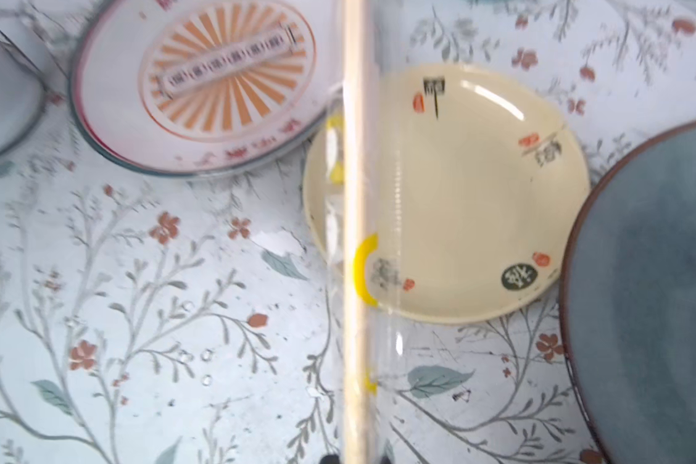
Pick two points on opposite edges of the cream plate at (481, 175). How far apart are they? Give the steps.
Real size: about 14.5 cm
Edge pixels: (470, 322), (488, 71)
Apparent size = sqrt((488 - 470)^2 + (322 - 71)^2) = 252 px
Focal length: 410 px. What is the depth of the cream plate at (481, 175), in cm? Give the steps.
Depth = focal length * real size / apparent size = 410 * 14.5 / 252 = 23.6 cm
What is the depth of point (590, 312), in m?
0.187
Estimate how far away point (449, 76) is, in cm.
25.6
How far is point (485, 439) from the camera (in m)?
0.192
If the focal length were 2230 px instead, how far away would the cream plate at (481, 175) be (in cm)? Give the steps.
Depth = focal length * real size / apparent size = 2230 * 14.5 / 252 = 128.3 cm
